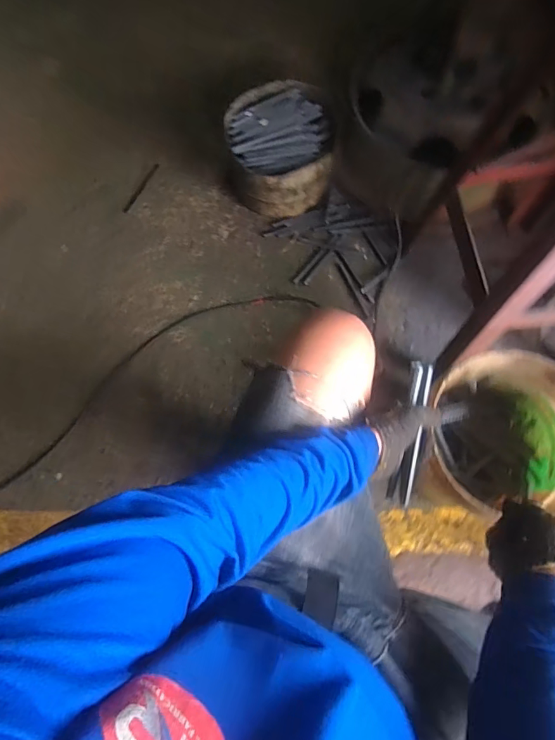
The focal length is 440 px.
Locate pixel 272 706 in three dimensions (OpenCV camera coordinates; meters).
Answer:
(-0.003, 0.209, 0.272)

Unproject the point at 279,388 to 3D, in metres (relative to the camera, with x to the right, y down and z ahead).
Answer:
(0.003, 0.022, 0.522)

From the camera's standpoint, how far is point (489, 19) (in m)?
0.887

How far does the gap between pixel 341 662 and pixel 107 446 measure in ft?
2.919

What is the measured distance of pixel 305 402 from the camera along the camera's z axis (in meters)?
0.508

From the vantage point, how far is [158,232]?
123.4 cm

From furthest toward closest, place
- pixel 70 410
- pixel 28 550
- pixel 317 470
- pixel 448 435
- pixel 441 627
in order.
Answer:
pixel 70 410, pixel 448 435, pixel 441 627, pixel 317 470, pixel 28 550

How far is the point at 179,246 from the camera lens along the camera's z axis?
1.224 metres

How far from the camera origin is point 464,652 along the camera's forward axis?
49.0 centimetres

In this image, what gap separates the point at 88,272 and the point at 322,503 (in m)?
1.035

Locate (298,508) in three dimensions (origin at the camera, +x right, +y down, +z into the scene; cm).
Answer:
(2.0, 13.4, 42.2)

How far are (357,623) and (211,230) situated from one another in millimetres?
1063

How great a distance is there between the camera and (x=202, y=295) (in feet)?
3.878

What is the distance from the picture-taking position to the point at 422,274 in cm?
115.4

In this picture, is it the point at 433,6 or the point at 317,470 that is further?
the point at 433,6

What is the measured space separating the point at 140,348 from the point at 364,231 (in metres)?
0.669

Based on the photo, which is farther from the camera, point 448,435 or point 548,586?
point 448,435

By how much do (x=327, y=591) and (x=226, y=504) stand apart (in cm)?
14.6

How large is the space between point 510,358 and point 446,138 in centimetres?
52.2

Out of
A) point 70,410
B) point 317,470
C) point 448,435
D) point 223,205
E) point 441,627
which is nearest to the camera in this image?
point 317,470

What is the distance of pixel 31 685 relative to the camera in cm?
19.2

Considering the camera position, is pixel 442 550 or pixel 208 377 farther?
pixel 208 377

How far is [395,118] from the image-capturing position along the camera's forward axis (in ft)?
3.583
